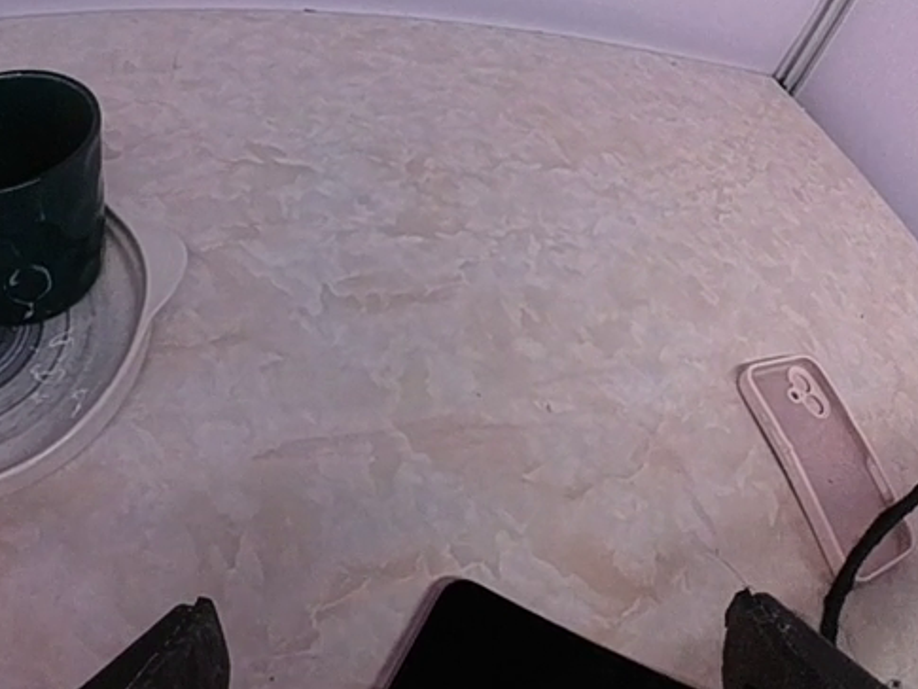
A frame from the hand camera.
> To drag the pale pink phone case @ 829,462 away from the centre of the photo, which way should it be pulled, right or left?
right
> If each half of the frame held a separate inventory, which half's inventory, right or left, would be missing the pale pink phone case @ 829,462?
left
